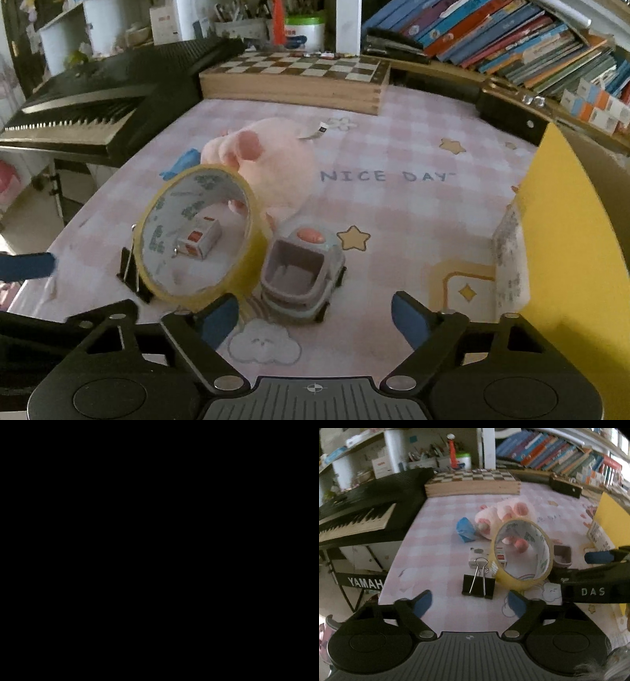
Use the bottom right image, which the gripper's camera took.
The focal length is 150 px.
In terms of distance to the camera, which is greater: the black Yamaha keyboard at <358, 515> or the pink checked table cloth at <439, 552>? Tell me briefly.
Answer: The black Yamaha keyboard sits farther back.
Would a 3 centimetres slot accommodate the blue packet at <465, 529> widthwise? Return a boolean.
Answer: false
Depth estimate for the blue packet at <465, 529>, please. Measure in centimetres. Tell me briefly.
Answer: 24.8 centimetres or so.
